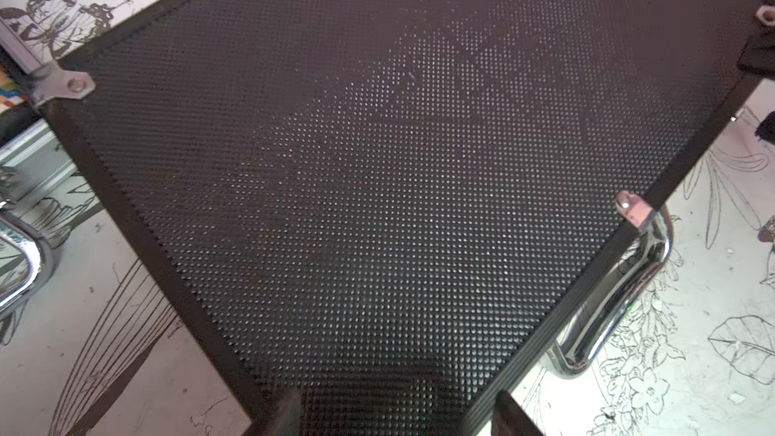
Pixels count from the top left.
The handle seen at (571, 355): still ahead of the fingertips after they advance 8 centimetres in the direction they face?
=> nope
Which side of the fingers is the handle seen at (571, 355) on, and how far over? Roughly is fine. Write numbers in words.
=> right nine centimetres
